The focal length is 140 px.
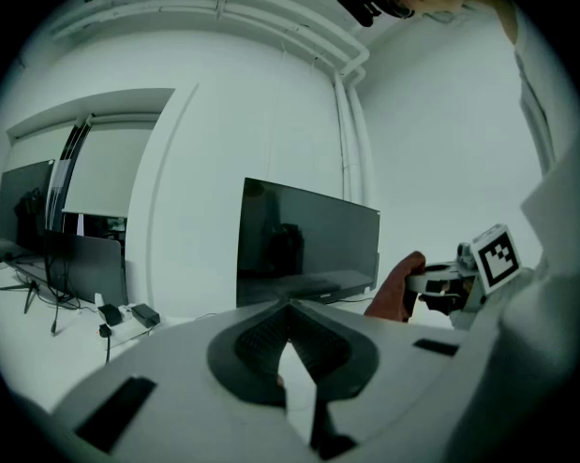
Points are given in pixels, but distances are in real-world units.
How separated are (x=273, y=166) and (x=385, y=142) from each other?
3.460 ft

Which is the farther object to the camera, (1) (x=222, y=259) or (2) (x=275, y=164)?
(2) (x=275, y=164)

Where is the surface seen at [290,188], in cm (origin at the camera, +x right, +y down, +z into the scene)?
(0.3, -13.0, 41.5)

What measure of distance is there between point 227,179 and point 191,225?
24.6 centimetres

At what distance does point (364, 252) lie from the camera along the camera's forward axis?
0.570m

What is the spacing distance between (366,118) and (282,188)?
1505 mm

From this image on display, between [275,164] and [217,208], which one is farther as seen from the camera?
[275,164]

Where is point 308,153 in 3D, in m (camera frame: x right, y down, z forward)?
(0.111, -0.463, 0.777)

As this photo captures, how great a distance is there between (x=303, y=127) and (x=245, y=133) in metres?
0.386

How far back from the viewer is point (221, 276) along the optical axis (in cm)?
53.3

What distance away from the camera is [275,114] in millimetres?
688

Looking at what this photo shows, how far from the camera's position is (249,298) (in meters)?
0.370

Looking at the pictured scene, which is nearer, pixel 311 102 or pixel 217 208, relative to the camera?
pixel 217 208

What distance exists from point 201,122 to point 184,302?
80.3cm

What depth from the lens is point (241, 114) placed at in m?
0.594

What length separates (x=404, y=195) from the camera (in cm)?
84.7

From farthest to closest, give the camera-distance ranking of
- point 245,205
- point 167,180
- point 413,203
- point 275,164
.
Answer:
point 413,203 → point 275,164 → point 167,180 → point 245,205

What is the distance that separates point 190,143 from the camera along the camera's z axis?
0.488 metres

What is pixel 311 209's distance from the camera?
44.8cm

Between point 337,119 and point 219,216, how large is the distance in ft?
3.821

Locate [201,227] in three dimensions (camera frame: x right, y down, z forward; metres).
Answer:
(-0.351, -0.015, 0.512)

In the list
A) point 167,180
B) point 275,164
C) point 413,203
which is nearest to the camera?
point 167,180

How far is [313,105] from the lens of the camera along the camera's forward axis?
0.832 metres
